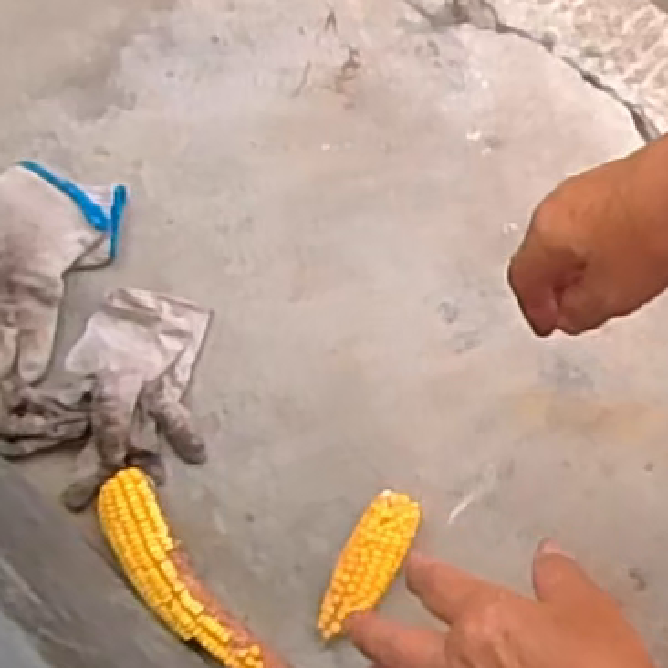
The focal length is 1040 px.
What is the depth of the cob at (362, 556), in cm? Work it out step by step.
Edges: (407, 494), (327, 642)
Actual size ≈ 12.0 cm
Size in the image = √((407 - 327)² + (642 - 494)²) = 168 px
Depth = focal length · actual size / size in the image = 1040 · 12.0 / 168 = 74.3 cm
